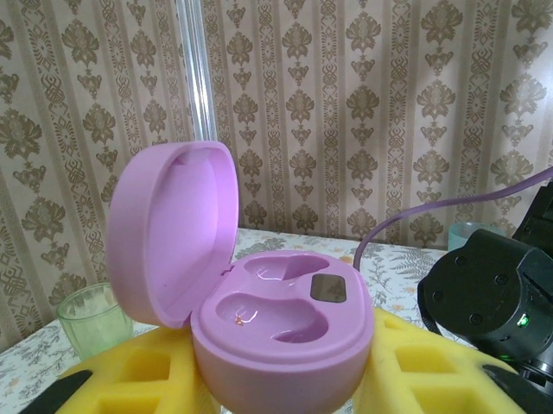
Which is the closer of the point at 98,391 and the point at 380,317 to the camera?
the point at 98,391

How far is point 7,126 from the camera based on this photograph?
48.2 centimetres

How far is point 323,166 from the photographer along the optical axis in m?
0.78

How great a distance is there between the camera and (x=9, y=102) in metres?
0.48

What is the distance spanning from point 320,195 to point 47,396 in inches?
30.12

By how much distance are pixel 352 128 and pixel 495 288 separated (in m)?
0.58

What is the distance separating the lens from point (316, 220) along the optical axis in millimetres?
836

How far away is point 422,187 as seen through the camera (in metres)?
0.71

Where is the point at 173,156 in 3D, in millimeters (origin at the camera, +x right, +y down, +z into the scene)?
(-24, -12, 77)

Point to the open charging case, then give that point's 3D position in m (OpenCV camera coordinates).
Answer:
(285, 332), at (0.001, 0.030, 0.080)

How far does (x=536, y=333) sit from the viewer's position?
19.3 cm

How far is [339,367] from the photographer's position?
2.66 inches

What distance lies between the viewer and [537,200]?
0.26 meters

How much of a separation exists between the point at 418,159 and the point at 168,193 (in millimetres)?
688

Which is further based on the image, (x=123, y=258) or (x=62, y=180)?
(x=62, y=180)

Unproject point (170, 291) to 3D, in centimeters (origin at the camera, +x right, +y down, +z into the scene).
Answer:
(-2.8, 2.2, 8.7)

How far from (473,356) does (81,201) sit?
2.150 ft

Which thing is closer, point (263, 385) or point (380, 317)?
point (263, 385)
